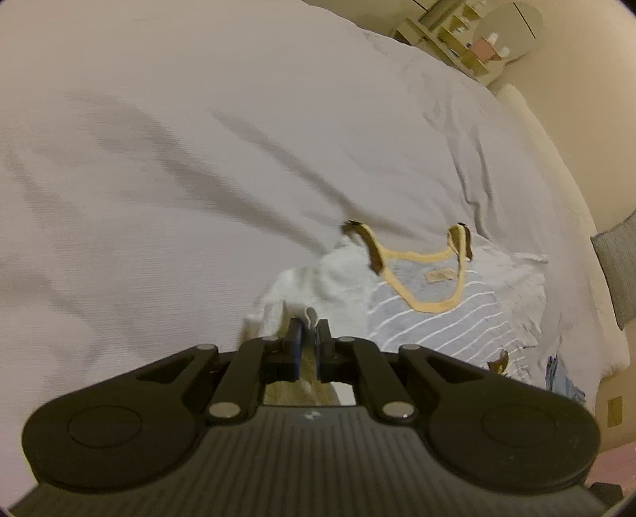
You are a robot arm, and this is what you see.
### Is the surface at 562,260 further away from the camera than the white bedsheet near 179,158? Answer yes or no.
Yes

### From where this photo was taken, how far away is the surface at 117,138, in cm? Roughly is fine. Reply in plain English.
Roughly 18 cm.

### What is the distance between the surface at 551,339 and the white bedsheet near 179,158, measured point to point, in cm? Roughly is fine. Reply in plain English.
It comes to 78 cm.

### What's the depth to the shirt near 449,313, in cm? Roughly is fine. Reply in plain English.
34 cm.

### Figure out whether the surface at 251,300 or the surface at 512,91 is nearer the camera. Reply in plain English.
I'd say the surface at 251,300.

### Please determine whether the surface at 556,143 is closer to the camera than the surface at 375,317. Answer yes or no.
No

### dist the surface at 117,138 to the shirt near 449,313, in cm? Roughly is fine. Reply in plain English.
They're about 40 cm apart.

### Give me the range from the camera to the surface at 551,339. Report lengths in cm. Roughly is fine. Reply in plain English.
Roughly 52 cm from the viewpoint.

